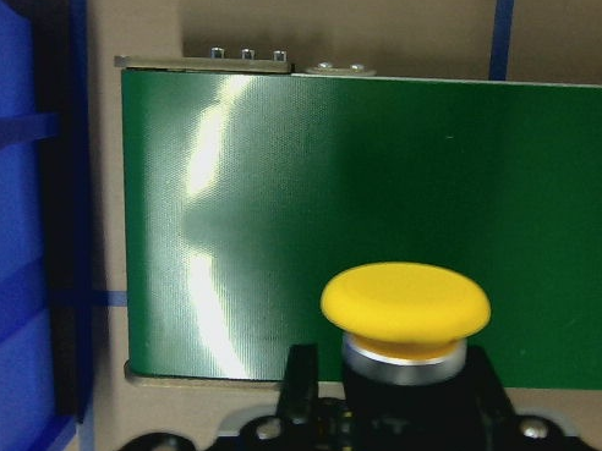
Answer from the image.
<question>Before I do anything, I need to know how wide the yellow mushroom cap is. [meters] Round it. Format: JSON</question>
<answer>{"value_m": 0.04}</answer>
